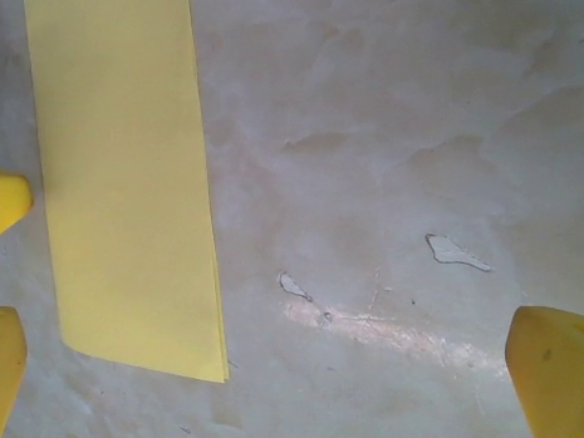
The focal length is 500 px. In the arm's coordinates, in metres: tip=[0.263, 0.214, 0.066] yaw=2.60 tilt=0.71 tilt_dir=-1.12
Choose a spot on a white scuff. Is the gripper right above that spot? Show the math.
White scuff: at (446, 252)
Spot straight below the gripper: (384, 256)
Gap right in the image ~ 0.017 m
Gap up in the image ~ 0.004 m
Image right, in the arm's axes = (cos(yaw), sin(yaw)) = (cos(2.60), sin(2.60)) = (-0.857, 0.516)
Image up, in the arm's axes = (-sin(yaw), cos(yaw)) = (-0.516, -0.857)
Move = gap right * image right + gap up * image up = 0.017 * (-0.857, 0.516) + 0.004 * (-0.516, -0.857) = (-0.017, 0.005) m
Goal = tip + move = (0.263, 0.214) + (-0.017, 0.005) = (0.246, 0.219) m
Distance to move = sqrt((-0.017)**2 + 0.005**2) = 0.018 m
Lined up (within 0.02 m)? 0.018 < 0.02, so yes
